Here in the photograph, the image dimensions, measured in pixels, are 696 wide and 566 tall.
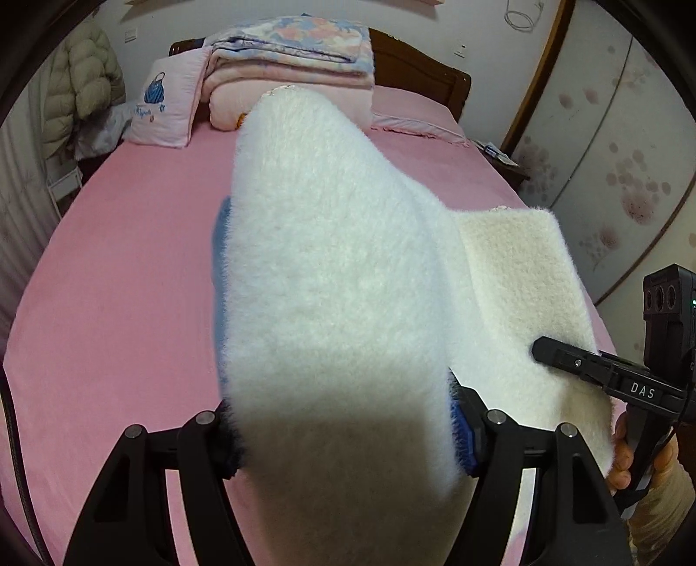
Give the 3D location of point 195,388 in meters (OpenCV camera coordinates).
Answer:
(-0.221, 0.136, 0.331)

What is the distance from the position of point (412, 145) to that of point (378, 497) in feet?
4.08

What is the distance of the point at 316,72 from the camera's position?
2.310 feet

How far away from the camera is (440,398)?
86 mm

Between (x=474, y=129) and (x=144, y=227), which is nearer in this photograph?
(x=144, y=227)

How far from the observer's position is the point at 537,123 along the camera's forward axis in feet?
4.25

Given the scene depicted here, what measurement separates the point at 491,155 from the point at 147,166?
5.975ft

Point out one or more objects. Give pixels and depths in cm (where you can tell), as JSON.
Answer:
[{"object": "white fleece garment", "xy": [339, 270]}, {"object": "bed", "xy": [130, 304], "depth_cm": 37.2}, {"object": "stacked quilts", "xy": [291, 73], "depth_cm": 69.0}, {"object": "pillow", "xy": [162, 109], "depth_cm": 60.2}]

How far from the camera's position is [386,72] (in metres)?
1.10

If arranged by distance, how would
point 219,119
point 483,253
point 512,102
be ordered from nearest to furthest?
point 483,253
point 219,119
point 512,102

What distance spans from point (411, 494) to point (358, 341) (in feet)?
0.18

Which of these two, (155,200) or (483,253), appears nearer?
(483,253)

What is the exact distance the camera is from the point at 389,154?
911 mm

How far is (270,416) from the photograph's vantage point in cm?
7.5

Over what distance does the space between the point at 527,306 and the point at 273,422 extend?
21.3cm

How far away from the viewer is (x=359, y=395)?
77 millimetres

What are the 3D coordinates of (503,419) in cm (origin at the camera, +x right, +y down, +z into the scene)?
(5.6, 4.4, 7.7)

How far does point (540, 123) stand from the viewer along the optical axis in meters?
1.26
